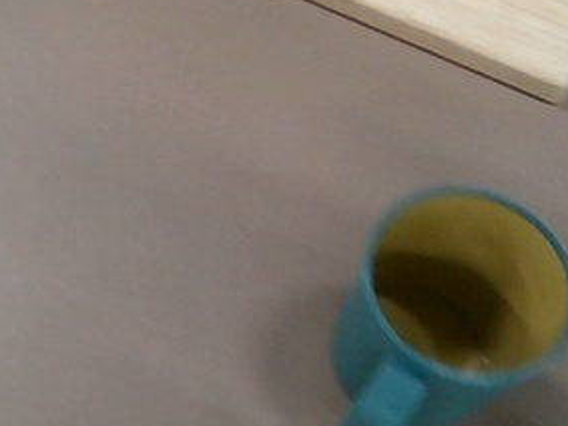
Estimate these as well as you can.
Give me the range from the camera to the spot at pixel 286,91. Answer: The range from the camera to the spot at pixel 286,91 is 18.5 in.
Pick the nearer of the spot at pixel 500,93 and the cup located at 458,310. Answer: Out of the spot at pixel 500,93 and the cup located at 458,310, closest to the camera is the cup located at 458,310.
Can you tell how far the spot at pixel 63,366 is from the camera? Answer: In this image, the depth of the spot at pixel 63,366 is roughly 14.6 in.
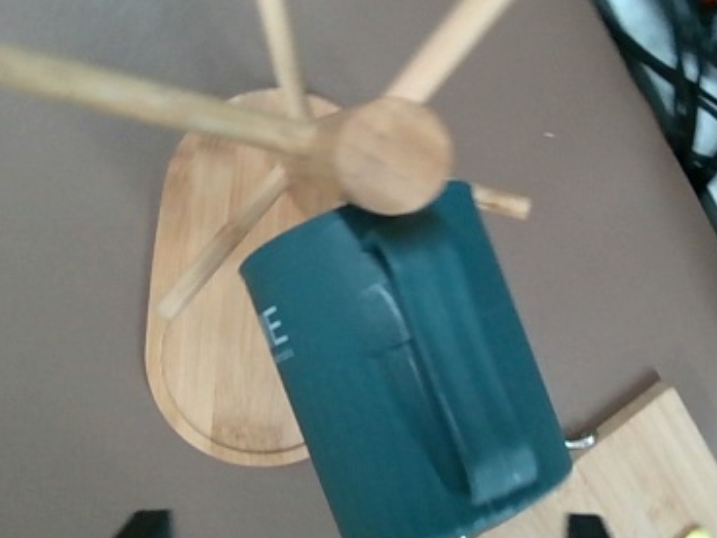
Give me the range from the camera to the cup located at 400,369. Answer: The range from the camera to the cup located at 400,369 is 7.8 in.
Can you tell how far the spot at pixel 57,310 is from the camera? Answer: In this image, the depth of the spot at pixel 57,310 is roughly 16.9 in.
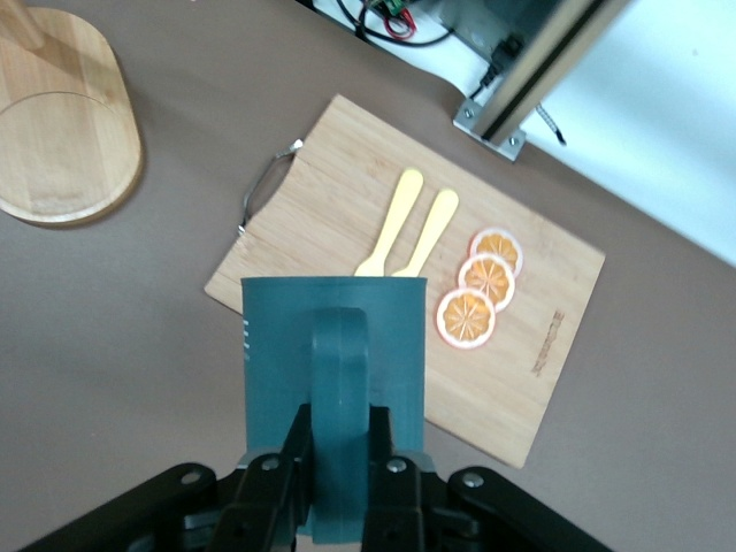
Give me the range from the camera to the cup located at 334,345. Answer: The range from the camera to the cup located at 334,345 is 5.3 in.
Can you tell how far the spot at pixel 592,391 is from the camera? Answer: In this image, the depth of the spot at pixel 592,391 is roughly 17.8 in.
